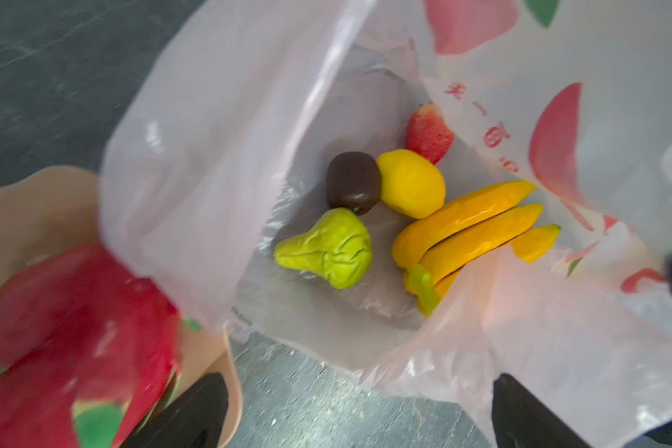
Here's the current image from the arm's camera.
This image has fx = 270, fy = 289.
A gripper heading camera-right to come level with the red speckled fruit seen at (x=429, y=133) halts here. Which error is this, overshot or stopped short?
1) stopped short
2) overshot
1
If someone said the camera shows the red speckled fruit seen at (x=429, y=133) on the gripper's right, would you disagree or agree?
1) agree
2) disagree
1
